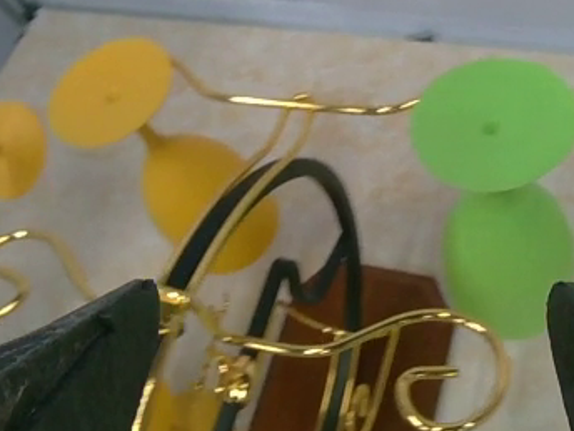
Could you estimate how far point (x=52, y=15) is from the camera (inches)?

approx. 33.2 in

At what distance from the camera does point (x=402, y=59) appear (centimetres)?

approx. 63.7 cm

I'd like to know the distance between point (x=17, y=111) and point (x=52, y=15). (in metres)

approx. 0.383 m

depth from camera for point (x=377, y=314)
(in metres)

approx. 0.518 m

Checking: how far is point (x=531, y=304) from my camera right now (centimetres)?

approx. 35.6 cm

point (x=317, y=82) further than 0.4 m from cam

yes

